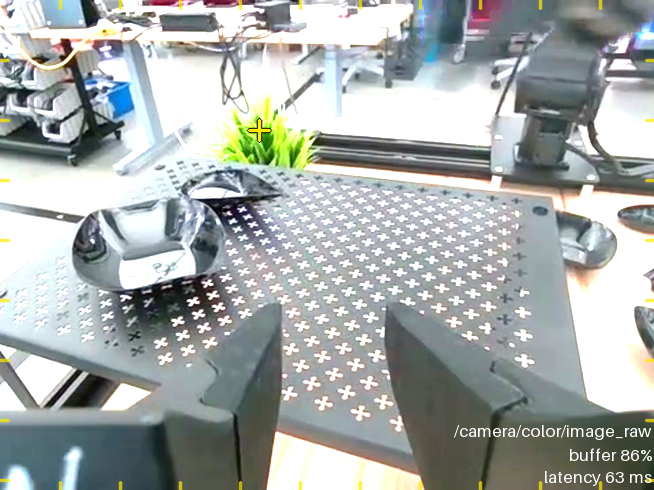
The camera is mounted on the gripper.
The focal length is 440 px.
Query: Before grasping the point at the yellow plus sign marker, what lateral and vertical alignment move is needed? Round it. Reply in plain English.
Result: About 5 cm to the left and 2 cm up.
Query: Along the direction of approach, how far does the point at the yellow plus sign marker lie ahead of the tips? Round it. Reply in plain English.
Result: Approx. 35 cm.
